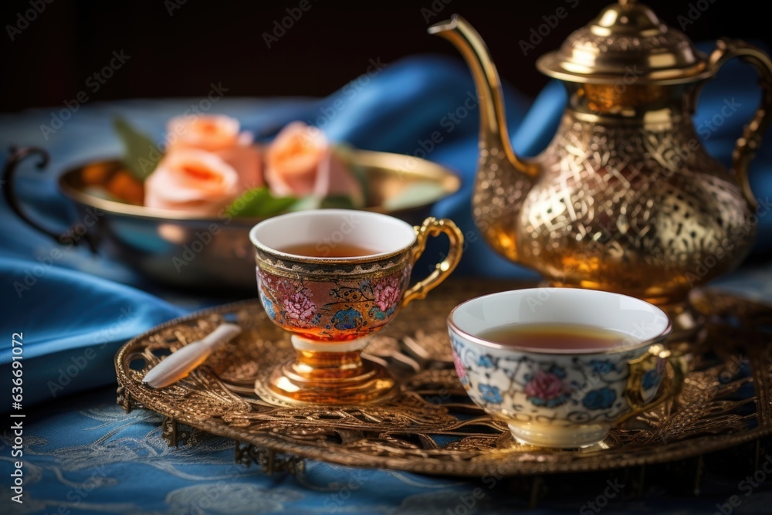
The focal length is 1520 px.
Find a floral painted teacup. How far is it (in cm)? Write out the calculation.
Position in the image: (554, 371)
Opposite edges: (454, 359), (664, 365)
Size in pixels = sqrt((664 - 454)**2 + (365 - 359)**2) = 210 px
True size ~ 7.8 cm
Distance = focal length * true size / size in pixels = 1520 * 7.8 / 210 = 56.5 cm
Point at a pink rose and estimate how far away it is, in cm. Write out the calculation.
Position in the image: (308, 165)
Opposite edges: (269, 145), (363, 196)
Size in pixels = sqrt((363 - 269)**2 + (196 - 145)**2) = 107 px
True size ~ 5.7 cm
Distance = focal length * true size / size in pixels = 1520 * 5.7 / 107 = 81.0 cm
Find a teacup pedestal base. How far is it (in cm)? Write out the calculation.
Position in the image: (327, 377)
Opposite edges: (258, 380), (391, 375)
Size in pixels = sqrt((391 - 258)**2 + (380 - 375)**2) = 133 px
True size ~ 5.6 cm
Distance = focal length * true size / size in pixels = 1520 * 5.6 / 133 = 64.0 cm
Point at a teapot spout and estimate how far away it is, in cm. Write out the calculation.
Position in the image: (492, 144)
Opposite edges: (465, 19), (513, 260)
Size in pixels = sqrt((513 - 465)**2 + (260 - 19)**2) = 246 px
True size ~ 11.3 cm
Distance = focal length * true size / size in pixels = 1520 * 11.3 / 246 = 69.8 cm
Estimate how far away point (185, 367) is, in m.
0.631
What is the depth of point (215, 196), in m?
0.767
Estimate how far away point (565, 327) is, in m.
0.601
